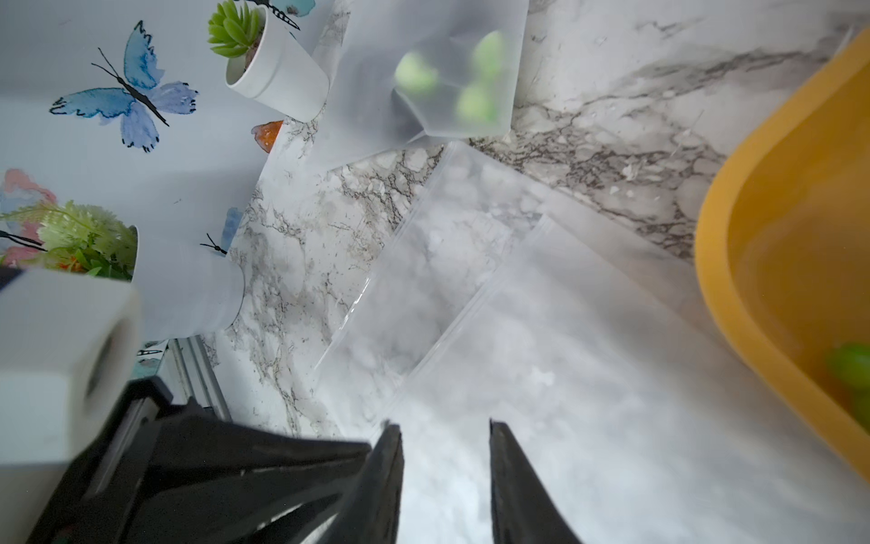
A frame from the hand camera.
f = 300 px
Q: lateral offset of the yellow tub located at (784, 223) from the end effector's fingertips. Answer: Right: 15.6 centimeters
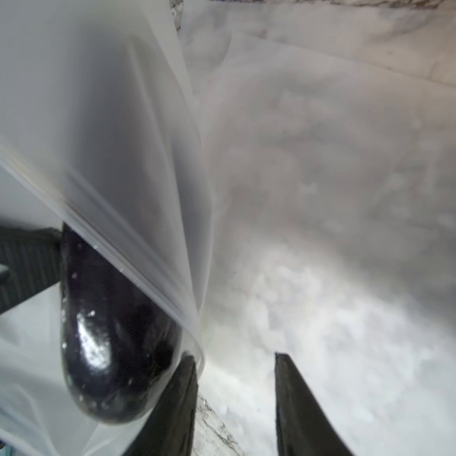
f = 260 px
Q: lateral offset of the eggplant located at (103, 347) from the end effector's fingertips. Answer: Left: 3.9 centimeters
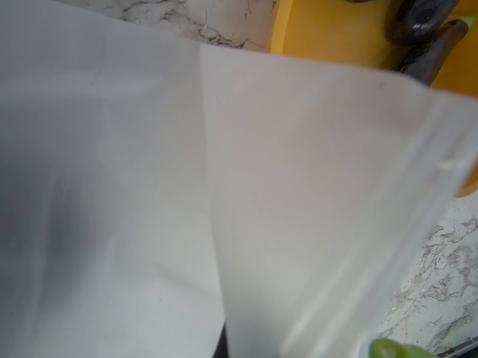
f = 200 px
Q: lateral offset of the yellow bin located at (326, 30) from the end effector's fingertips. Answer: Right: 8.5 centimeters
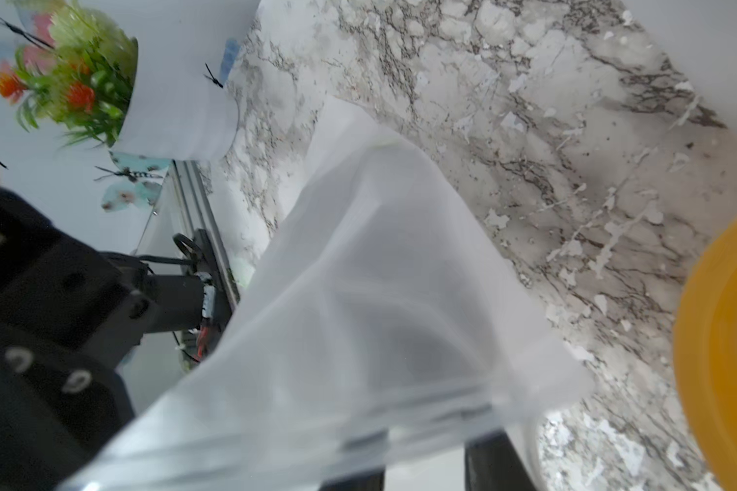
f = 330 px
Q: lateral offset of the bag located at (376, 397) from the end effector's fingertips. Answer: Left: 1.1 centimeters
